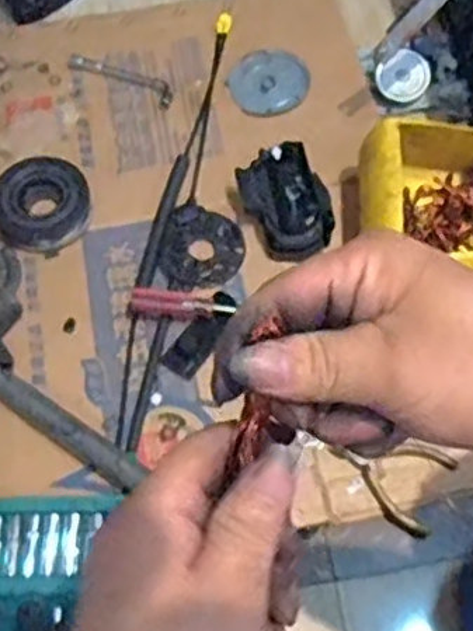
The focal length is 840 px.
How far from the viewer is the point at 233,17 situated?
1.080m

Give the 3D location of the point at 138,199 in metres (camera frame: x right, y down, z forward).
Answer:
(-0.113, -0.134, 0.965)

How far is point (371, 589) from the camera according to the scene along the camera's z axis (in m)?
0.771

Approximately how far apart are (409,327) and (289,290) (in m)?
0.044

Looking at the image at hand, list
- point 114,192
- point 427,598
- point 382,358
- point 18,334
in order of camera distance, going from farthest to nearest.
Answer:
point 114,192 → point 18,334 → point 427,598 → point 382,358

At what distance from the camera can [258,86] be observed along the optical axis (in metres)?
1.033

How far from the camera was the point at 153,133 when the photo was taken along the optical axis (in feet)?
3.314

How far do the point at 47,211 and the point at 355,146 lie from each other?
0.362 metres

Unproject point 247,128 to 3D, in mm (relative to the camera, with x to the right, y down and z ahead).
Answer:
(14, -227, 1007)

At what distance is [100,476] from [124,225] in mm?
288

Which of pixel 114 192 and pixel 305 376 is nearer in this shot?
pixel 305 376

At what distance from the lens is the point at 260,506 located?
0.278 meters

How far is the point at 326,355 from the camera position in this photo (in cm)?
28.6

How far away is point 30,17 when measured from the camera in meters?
1.104

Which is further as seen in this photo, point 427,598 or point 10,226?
point 10,226

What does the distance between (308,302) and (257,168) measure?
0.630 meters

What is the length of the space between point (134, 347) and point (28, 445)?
140 millimetres

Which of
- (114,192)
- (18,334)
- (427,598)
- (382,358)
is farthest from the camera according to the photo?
(114,192)

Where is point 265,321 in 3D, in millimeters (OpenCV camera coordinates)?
(10, 2, 294)

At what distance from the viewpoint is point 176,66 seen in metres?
1.053

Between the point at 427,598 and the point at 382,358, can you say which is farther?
the point at 427,598

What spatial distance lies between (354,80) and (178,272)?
34.6 cm

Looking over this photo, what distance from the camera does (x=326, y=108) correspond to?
1.004 meters
